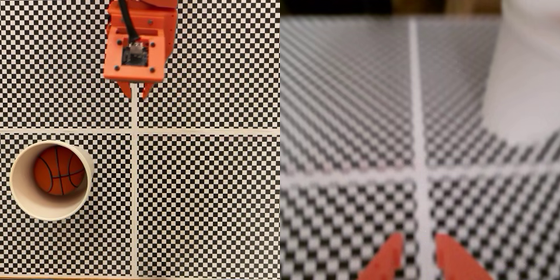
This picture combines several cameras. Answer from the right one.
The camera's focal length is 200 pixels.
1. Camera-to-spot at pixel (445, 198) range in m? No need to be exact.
0.13 m
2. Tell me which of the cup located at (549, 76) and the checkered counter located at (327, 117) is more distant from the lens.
the checkered counter
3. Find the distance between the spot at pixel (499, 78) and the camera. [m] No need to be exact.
0.12 m
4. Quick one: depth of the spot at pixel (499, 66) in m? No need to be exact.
0.12 m
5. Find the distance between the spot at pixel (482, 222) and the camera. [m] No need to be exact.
0.13 m
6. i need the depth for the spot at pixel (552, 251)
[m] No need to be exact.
0.12 m
